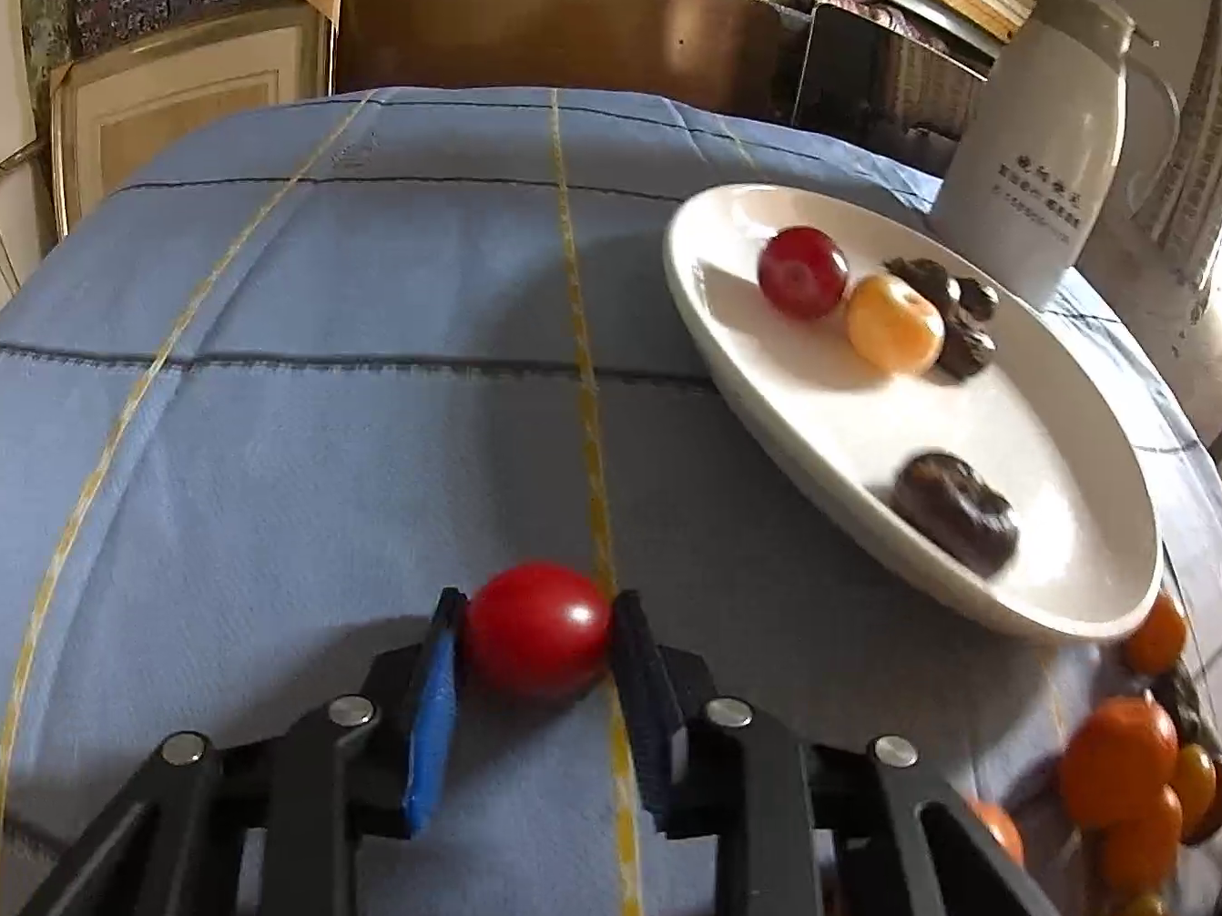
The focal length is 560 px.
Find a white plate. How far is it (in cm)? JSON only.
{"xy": [841, 423], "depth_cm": 17.5}
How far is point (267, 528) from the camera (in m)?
0.137
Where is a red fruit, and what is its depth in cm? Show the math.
Location: (537, 625)
Edges: (465, 620), (607, 637)
Span in pixels = √((607 − 465)² + (637 − 620)²) = 143 px
Physical span ≈ 2.8 cm
Distance from the camera = focal length × physical span / span in pixels = 560 × 2.8 / 143 = 11.0 cm
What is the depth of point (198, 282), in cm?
20.2
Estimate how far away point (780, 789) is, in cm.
6.0
